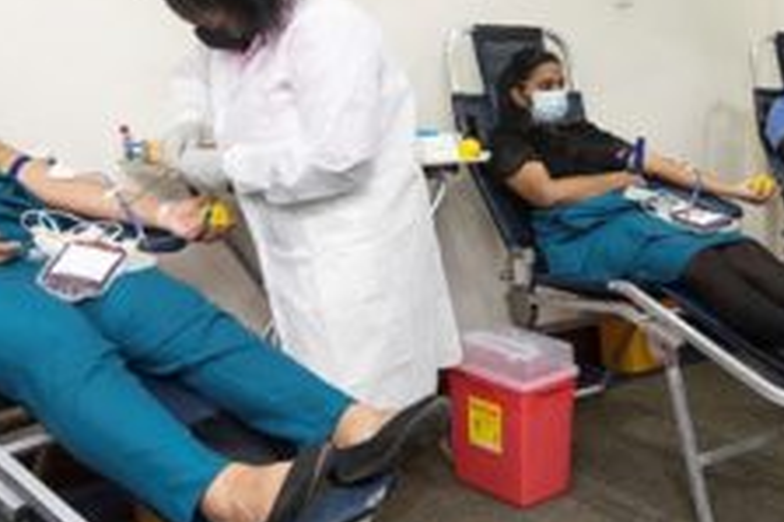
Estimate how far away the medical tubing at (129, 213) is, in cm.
208.4
